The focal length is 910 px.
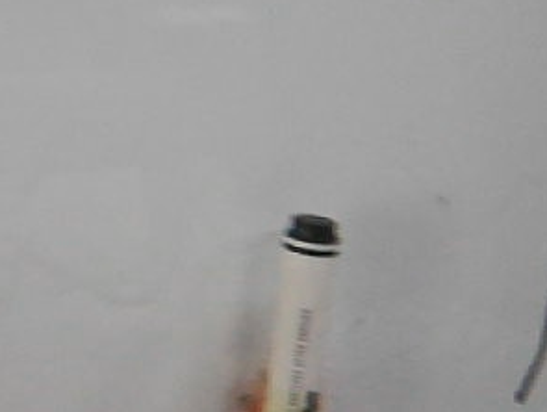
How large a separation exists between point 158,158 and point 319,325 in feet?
0.213

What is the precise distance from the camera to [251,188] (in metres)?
0.257

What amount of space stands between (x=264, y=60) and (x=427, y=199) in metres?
0.073

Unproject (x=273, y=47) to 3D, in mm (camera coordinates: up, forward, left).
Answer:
(42, 250, 0)

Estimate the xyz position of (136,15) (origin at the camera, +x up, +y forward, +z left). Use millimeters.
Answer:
(47, 229, 34)

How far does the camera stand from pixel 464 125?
28.8 centimetres

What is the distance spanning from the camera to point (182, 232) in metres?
0.250

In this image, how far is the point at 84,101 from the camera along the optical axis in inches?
8.95

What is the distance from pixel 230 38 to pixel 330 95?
0.117ft

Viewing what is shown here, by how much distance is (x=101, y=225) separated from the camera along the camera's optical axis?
0.779 ft

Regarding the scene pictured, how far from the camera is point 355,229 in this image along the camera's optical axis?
0.278 metres

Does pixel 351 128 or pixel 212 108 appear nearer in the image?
pixel 212 108

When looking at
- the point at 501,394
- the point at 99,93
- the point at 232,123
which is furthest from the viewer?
the point at 501,394

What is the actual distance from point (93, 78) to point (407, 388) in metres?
0.150

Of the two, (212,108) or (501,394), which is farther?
(501,394)

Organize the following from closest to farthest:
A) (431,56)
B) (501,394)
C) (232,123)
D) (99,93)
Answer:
(99,93)
(232,123)
(431,56)
(501,394)

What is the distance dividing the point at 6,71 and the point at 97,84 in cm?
2.3

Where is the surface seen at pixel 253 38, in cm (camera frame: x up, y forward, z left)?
(4.4, 24.6, 0.6)

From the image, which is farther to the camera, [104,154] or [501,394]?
[501,394]

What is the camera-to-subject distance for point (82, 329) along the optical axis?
242 millimetres

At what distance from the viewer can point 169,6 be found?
9.16 inches

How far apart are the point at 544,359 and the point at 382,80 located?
0.417 feet

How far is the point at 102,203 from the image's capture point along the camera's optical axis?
23.6 cm
